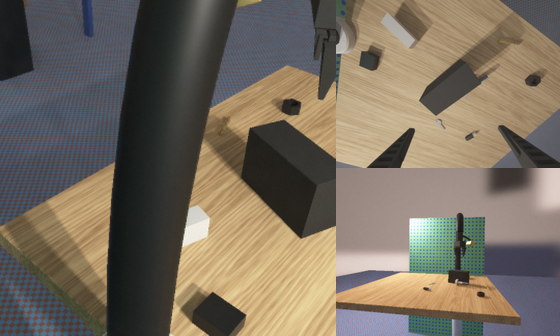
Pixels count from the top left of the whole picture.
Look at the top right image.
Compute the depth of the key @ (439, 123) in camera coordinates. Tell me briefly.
The key @ (439, 123) lies at roughly 33.8 cm from the camera.

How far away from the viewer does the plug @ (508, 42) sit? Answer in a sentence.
The plug @ (508, 42) has a depth from the camera of 23.4 cm.

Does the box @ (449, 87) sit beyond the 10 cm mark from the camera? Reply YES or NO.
YES

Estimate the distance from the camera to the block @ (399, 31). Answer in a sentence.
Seen from the camera, the block @ (399, 31) lies at a depth of 20.3 cm.

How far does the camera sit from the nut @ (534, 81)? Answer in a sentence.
Relative to the camera, the nut @ (534, 81) sits at a depth of 28.0 cm.

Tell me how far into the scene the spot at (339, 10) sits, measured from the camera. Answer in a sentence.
The camera sees the spot at (339, 10) at a depth of 36.5 cm.

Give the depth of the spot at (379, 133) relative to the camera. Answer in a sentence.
Measured from the camera, the spot at (379, 133) is 35.6 cm away.

